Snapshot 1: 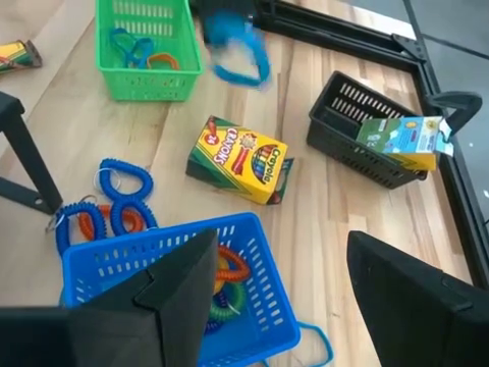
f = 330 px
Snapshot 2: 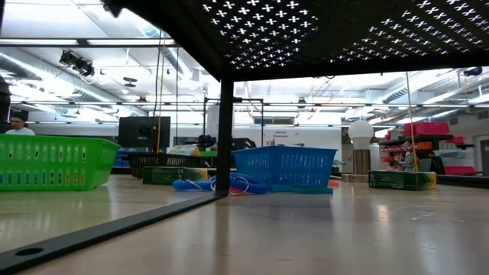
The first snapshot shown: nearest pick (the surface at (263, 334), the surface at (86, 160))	The surface at (263, 334)
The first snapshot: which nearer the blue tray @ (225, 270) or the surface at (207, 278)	The surface at (207, 278)
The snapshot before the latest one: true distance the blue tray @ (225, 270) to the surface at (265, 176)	116 millimetres
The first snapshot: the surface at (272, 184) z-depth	353 millimetres
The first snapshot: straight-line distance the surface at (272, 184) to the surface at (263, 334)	147 millimetres
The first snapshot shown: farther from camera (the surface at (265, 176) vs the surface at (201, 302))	The surface at (265, 176)
